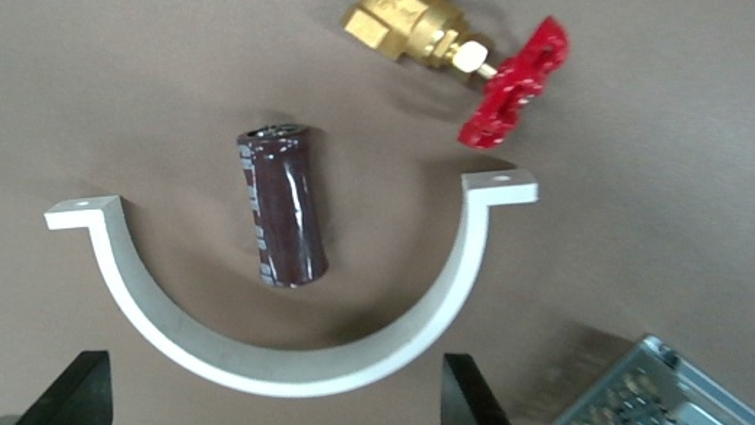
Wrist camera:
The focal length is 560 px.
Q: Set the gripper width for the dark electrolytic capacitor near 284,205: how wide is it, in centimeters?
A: 2.6 cm
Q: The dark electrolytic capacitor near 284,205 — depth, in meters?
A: 0.217 m
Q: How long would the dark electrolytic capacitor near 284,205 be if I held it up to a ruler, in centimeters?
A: 6.5 cm
